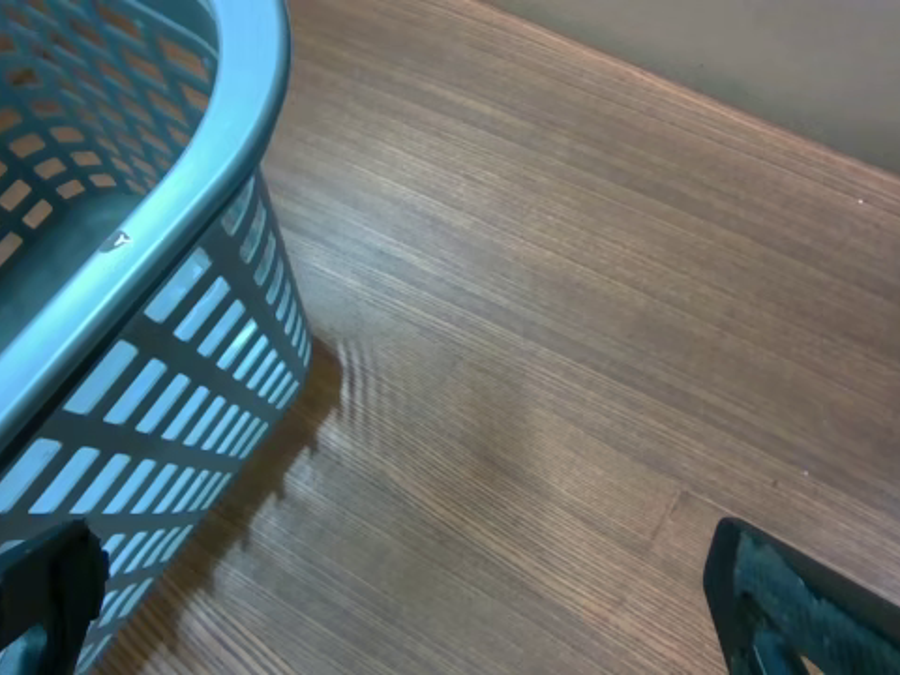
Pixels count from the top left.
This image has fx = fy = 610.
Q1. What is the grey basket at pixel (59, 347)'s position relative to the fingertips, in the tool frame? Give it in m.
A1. left 0.080 m; up 0.008 m; forward 0.055 m

